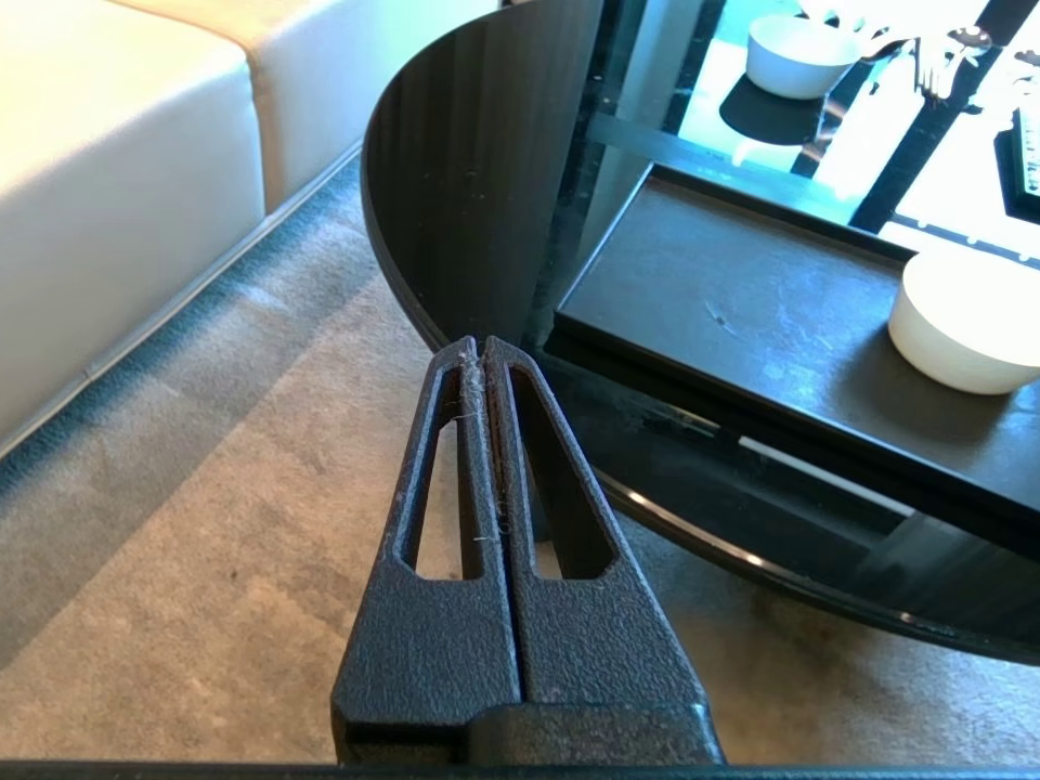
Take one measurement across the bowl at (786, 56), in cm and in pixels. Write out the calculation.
True size ≈ 10.8 cm
Opposite edges: (747, 49), (848, 67)
Size in pixels = √((848 − 747)² + (67 − 49)²) = 103 px
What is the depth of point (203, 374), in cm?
109.4
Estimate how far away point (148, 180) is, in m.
0.836
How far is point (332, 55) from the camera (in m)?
1.052
